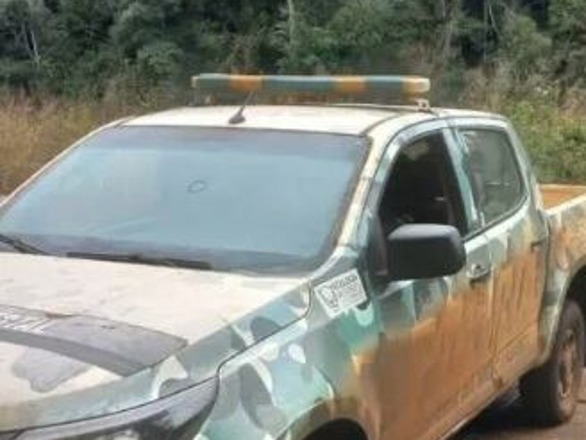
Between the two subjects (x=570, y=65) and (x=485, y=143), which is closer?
(x=485, y=143)

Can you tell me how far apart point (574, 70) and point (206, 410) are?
3686 centimetres

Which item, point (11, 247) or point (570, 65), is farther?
point (570, 65)

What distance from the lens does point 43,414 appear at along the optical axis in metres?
2.65

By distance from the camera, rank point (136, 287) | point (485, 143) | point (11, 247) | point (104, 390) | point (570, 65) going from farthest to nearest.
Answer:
point (570, 65), point (485, 143), point (11, 247), point (136, 287), point (104, 390)

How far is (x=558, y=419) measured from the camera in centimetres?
611

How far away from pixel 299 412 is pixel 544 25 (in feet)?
132

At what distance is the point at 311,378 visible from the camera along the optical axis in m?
3.25

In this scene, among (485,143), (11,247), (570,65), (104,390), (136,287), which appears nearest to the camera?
(104,390)

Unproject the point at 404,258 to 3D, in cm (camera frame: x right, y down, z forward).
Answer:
(38, 13, 380)

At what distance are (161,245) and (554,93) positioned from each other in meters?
23.7

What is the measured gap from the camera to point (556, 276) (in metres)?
5.81

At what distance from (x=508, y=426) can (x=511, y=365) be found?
1.07 m

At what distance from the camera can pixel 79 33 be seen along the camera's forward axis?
44.9m

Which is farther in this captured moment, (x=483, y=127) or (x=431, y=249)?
(x=483, y=127)

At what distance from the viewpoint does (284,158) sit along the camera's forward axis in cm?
426

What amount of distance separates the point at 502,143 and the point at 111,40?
1538 inches

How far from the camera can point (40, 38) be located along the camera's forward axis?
148 feet

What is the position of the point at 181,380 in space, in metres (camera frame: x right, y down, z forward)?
(-0.28, 0.41, 2.84)

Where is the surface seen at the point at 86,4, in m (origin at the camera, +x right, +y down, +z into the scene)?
(-7.91, -8.30, 44.95)

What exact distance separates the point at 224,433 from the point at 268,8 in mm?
40313

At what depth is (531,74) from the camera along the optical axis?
35.7 meters

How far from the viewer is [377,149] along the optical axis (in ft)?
14.0
